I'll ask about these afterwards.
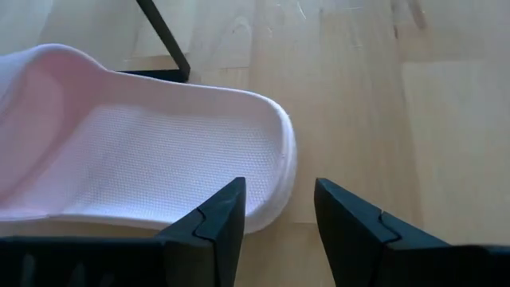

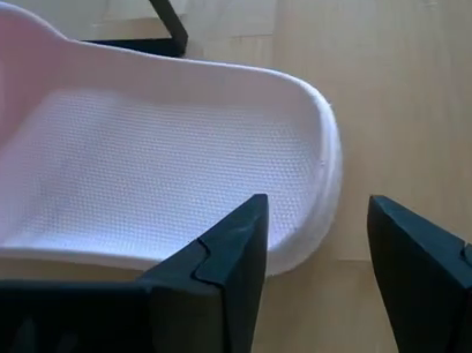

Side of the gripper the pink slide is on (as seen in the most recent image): left
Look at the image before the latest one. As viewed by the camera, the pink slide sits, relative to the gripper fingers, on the left.
